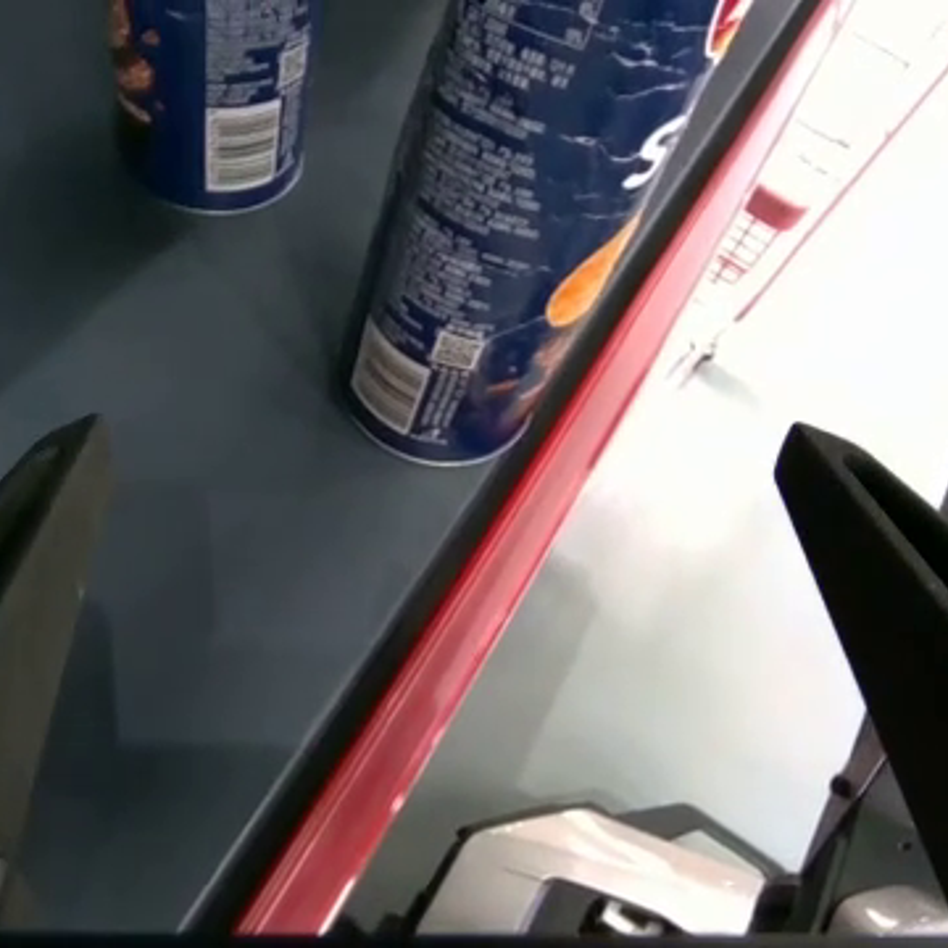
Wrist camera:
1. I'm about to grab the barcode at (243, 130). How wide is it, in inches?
1.0in
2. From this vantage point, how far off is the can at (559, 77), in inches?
6.4in
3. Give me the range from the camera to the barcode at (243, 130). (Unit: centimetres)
27.7cm
